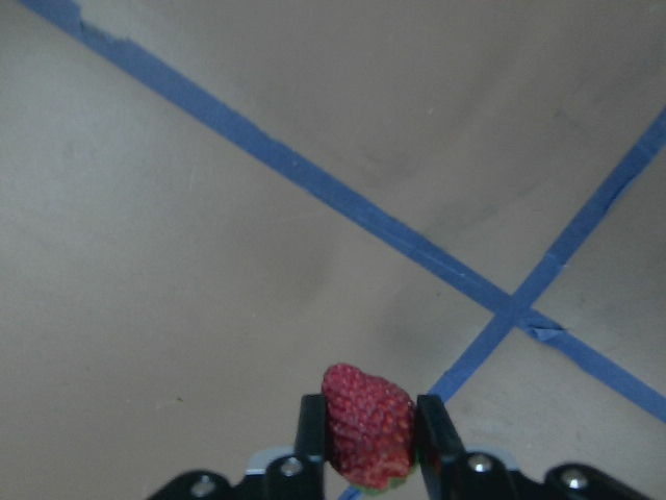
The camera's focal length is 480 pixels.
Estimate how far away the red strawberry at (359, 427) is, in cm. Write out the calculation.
Physical span ≈ 2.4 cm
Opposite edges: (329, 428), (412, 426)
Span in pixels = √((412 - 329)² + (428 - 426)²) = 83 px
Distance = focal length · physical span / span in pixels = 480 · 2.4 / 83 = 13.9 cm
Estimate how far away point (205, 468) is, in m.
0.217
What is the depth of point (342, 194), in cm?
17.9
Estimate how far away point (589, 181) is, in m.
0.181
